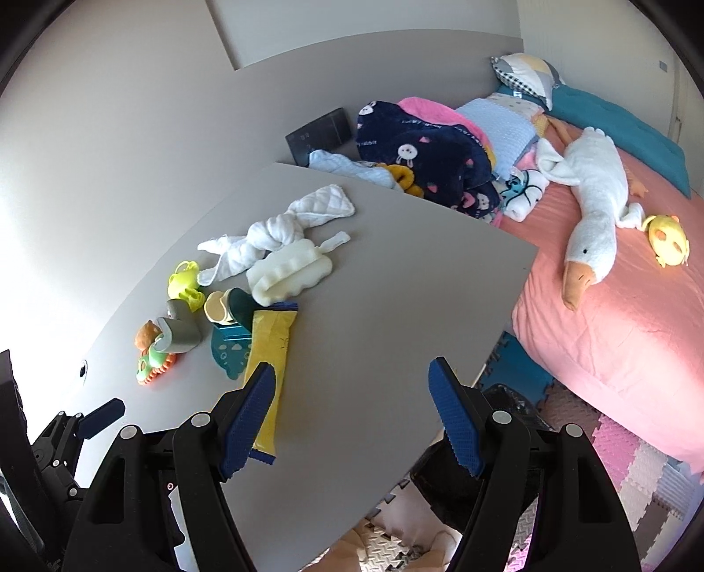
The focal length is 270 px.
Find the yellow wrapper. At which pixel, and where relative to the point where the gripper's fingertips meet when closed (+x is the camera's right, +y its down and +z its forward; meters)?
(269,352), offset (-0.071, 0.011, 0.088)

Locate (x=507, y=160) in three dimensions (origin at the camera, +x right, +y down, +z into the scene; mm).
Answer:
(418, -363, 574)

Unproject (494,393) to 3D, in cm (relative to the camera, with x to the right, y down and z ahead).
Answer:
(39.8, 27.1, 64.4)

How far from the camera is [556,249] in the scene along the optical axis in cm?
53.1

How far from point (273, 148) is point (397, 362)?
481 millimetres

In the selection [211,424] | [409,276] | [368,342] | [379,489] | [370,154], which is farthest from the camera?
[370,154]

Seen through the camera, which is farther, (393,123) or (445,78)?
(445,78)

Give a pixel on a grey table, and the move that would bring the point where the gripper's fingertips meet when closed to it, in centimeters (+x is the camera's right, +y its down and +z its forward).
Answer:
(396, 308), offset (4.0, -2.5, 11.4)

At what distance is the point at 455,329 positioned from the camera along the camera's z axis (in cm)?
21.8

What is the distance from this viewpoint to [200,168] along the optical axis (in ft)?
1.272

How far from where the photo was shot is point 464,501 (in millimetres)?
595

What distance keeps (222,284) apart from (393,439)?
26.5 centimetres

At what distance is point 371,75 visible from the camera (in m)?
0.525

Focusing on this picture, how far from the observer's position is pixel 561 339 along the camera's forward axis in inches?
23.52

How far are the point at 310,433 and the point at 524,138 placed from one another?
3.152 ft

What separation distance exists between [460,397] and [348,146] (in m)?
0.654

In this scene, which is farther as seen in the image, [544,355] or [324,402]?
[544,355]

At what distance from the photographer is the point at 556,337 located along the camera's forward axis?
61.0 centimetres

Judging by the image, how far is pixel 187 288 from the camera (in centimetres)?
29.6

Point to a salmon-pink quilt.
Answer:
(616, 317)

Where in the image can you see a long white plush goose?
(590, 211)
